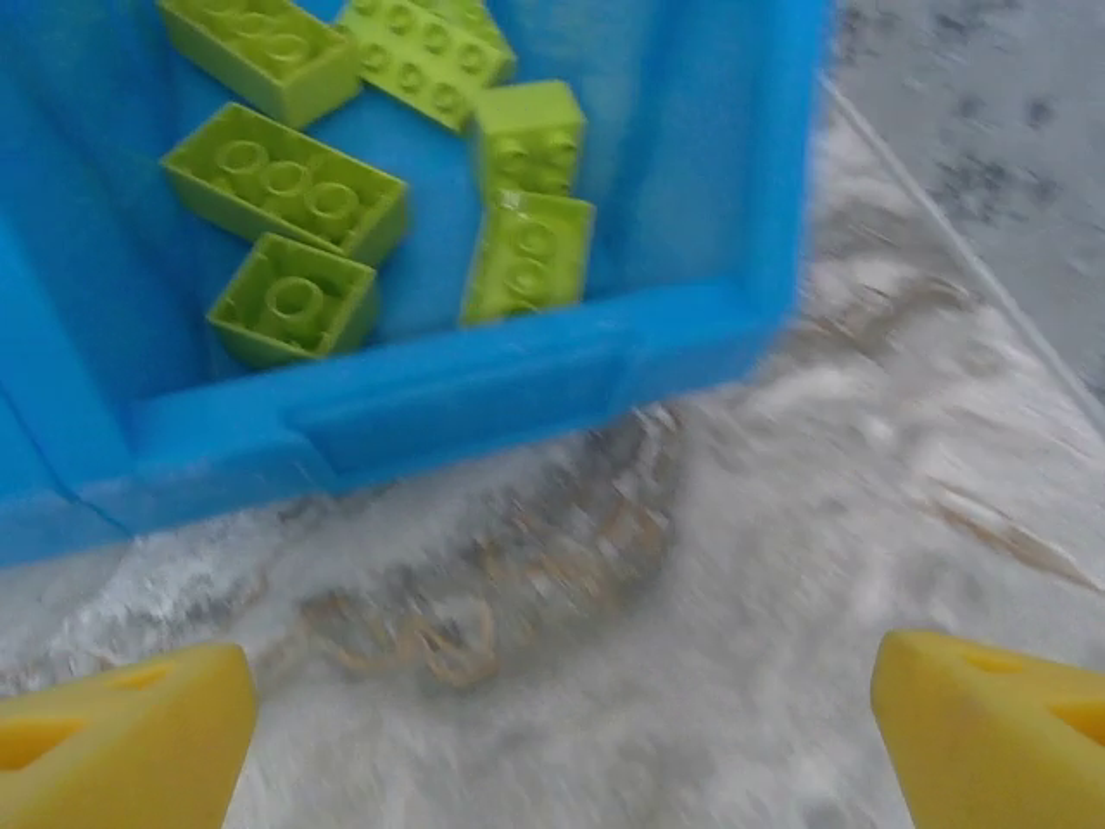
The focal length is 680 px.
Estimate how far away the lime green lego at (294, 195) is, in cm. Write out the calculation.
Physical size ≈ 6.8 cm
Edge pixels: (182, 143), (396, 243)
Apparent size = √((396 − 182)² + (243 − 143)²) = 236 px
Distance from the camera = focal length × physical size / apparent size = 680 × 6.8 / 236 = 19.6 cm
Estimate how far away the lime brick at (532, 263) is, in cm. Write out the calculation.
Physical size ≈ 3.3 cm
Edge pixels: (474, 254), (584, 271)
Apparent size = √((584 − 474)² + (271 − 254)²) = 111 px
Distance from the camera = focal length × physical size / apparent size = 680 × 3.3 / 111 = 20.2 cm
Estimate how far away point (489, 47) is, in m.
0.236
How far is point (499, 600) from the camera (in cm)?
17.2
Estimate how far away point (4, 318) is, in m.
0.102
